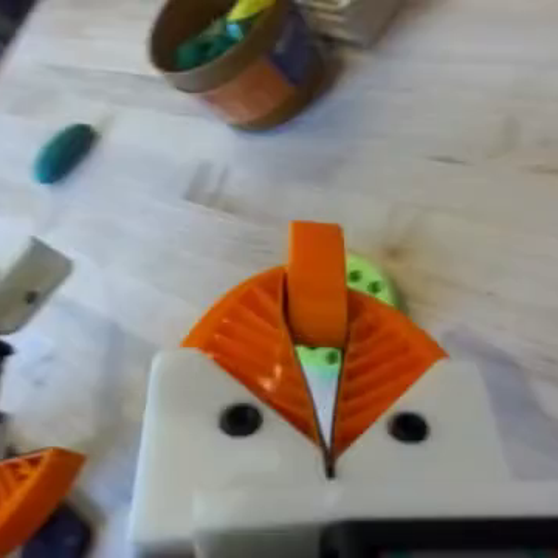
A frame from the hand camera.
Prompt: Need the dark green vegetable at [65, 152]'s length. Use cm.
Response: 8.9 cm

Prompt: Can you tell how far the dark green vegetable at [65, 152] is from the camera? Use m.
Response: 0.665 m

